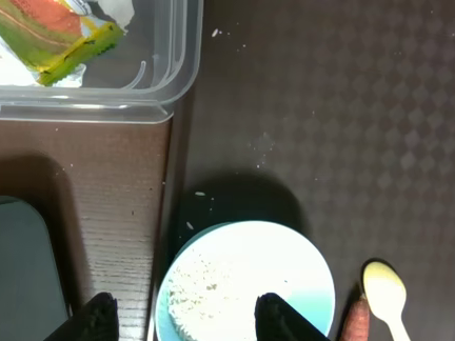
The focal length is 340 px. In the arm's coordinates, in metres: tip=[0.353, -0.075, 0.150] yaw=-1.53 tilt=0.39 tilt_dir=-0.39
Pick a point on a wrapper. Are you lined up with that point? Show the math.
Wrapper: at (39, 29)
Going straight down, the gripper lands at: (147, 214)
Offset right in the picture ≈ -0.060 m
Offset up in the picture ≈ 0.110 m
Picture right, in the arm's axes = (cos(yaw), sin(yaw)) = (cos(-1.53), sin(-1.53)) = (0.041, -0.999)
Picture up, in the arm's axes = (-sin(yaw), cos(yaw)) = (0.999, 0.041)
Move = offset right · picture right + offset up · picture up = -0.060 · (0.041, -0.999) + 0.110 · (0.999, 0.041) = (0.107, 0.064) m
Goal = tip + move = (0.353, -0.075) + (0.107, 0.064) = (0.460, -0.011) m
Distance to move = √(0.107² + 0.064²) = 0.125 m
Lined up (within 0.02 m)? 0.125 ≥ 0.02, so no
